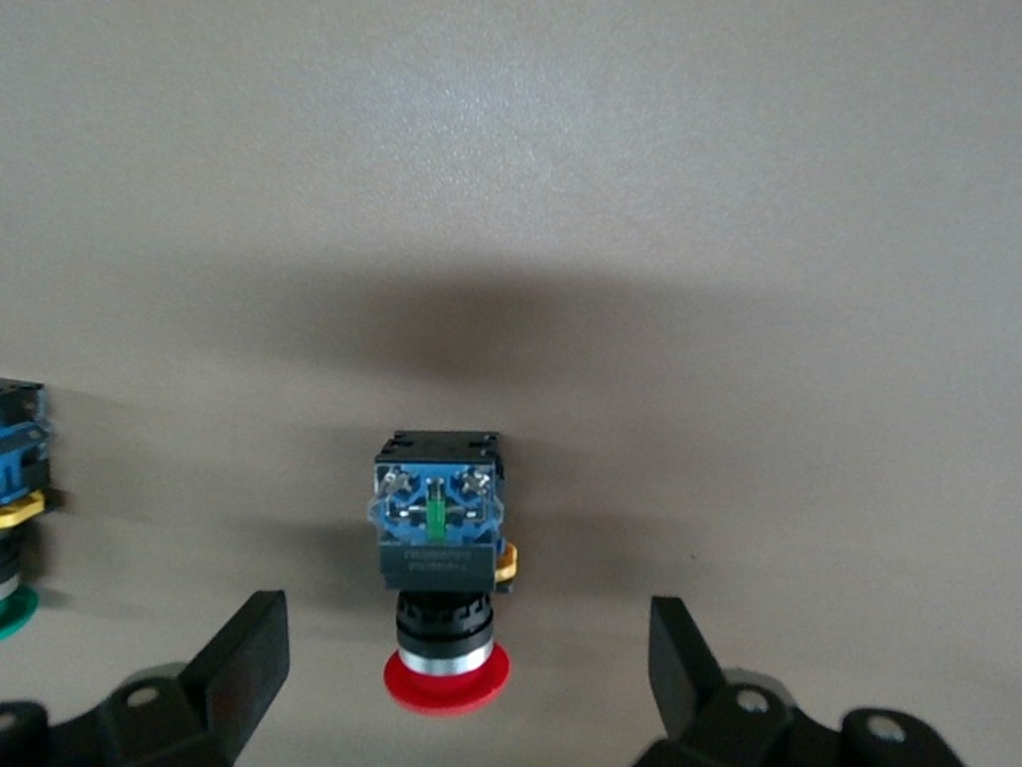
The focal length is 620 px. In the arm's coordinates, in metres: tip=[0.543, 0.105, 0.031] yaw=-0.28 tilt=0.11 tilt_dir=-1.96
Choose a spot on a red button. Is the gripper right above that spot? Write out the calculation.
Red button: pixel (439, 542)
Spot straight below the gripper: (475, 597)
Gap right in the picture ~ -0.009 m
Gap up in the picture ~ 0.017 m
Picture right, in the arm's axes = (cos(yaw), sin(yaw)) = (cos(-0.28), sin(-0.28)) = (0.961, -0.276)
Picture up, in the arm's axes = (-sin(yaw), cos(yaw)) = (0.276, 0.961)
Move = gap right * picture right + gap up * picture up = -0.009 * (0.961, -0.276) + 0.017 * (0.276, 0.961) = (-0.004, 0.019) m
New position = tip + move = (0.543, 0.105) + (-0.004, 0.019) = (0.539, 0.124) m
Length of the move = sqrt((-0.004)**2 + 0.019**2) = 0.019 m
Lined up (within 0.02 m)? 0.019 < 0.02, so yes
